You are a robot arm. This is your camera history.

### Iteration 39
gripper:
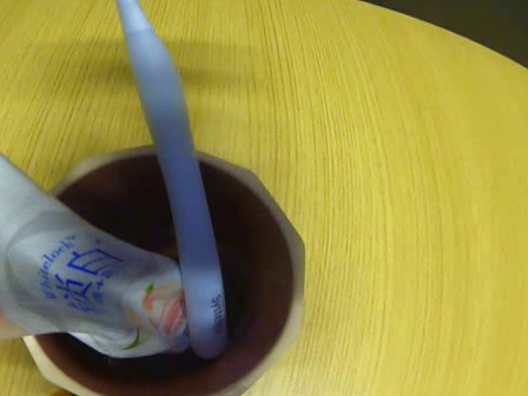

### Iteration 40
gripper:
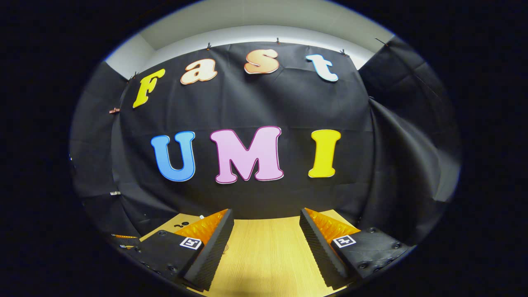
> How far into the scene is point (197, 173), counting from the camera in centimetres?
61.7 centimetres
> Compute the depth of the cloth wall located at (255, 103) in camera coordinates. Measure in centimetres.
61.0 centimetres
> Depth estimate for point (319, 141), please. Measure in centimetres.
63.4 centimetres
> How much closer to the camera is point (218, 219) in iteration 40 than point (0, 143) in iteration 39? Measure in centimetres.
6.2 centimetres
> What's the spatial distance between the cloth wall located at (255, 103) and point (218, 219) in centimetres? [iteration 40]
60.5 centimetres
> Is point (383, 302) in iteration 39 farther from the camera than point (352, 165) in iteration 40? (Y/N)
N
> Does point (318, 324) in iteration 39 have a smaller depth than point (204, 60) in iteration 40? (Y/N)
Y
